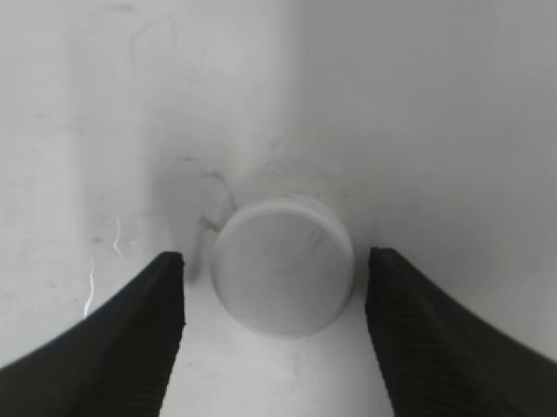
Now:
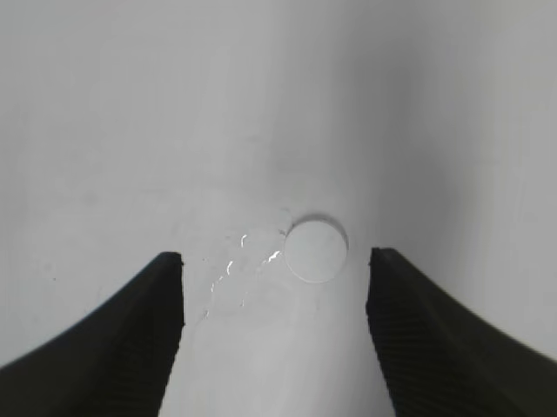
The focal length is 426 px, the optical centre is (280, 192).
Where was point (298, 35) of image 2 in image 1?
out of view
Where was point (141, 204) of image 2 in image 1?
out of view
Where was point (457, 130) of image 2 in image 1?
out of view
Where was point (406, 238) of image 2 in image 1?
[483, 226]
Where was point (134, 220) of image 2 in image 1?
out of view
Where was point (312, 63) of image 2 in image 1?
out of view
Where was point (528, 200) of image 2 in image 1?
out of view
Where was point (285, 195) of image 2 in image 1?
[210, 144]
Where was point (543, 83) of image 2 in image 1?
out of view
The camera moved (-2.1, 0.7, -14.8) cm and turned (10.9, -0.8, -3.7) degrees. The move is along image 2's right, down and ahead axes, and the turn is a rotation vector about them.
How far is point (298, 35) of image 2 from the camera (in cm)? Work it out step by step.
Match in image 1: out of view, so can't triangulate
Depth ≈ 26.3 cm
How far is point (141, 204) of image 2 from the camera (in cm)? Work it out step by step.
Match in image 1: out of view, so can't triangulate
Depth ≈ 28.0 cm
